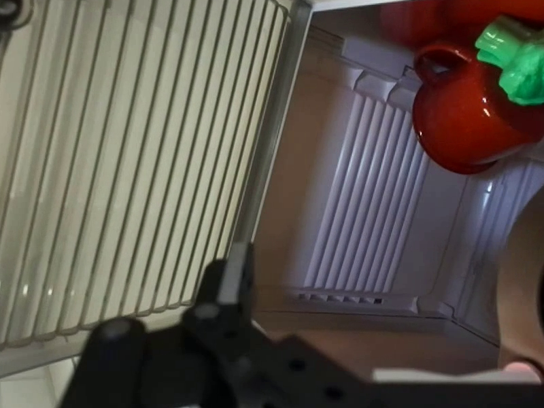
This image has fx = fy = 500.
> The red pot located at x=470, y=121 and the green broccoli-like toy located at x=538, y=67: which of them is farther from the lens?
The red pot is the farther one.
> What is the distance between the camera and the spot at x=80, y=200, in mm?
I'd estimate 226 millimeters.
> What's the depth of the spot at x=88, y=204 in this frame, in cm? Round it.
It's about 23 centimeters away.
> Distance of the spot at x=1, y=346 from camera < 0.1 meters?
No.
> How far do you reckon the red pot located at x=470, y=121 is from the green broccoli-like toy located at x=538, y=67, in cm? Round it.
The distance is about 6 centimeters.
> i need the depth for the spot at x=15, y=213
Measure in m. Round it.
Looks like 0.20 meters.
